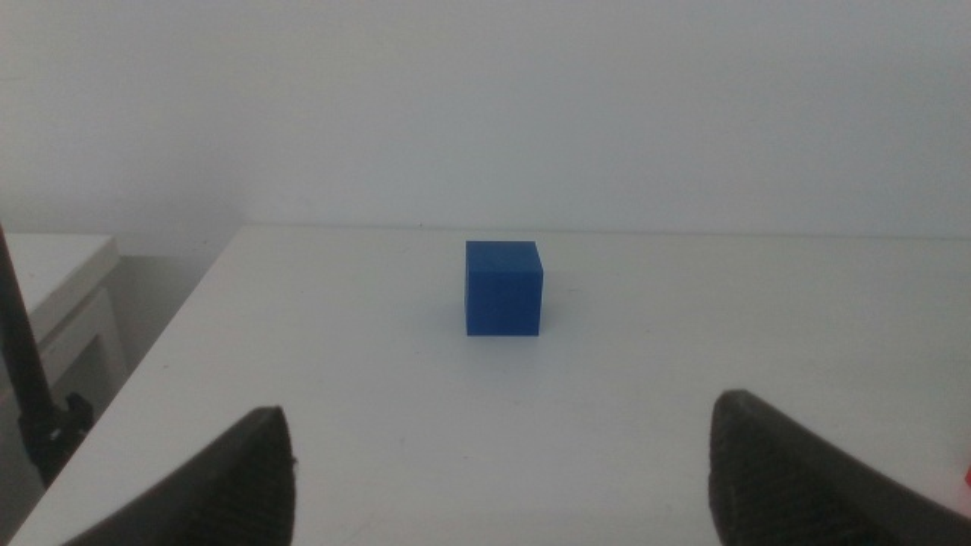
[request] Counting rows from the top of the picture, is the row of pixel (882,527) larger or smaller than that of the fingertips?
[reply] The row number is larger for pixel (882,527).
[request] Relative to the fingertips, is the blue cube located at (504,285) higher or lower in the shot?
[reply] The blue cube located at (504,285) is higher in the shot.
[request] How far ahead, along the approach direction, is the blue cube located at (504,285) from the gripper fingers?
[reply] Along where the gripper points, the separation between its tips and the blue cube located at (504,285) is 0.335 m.
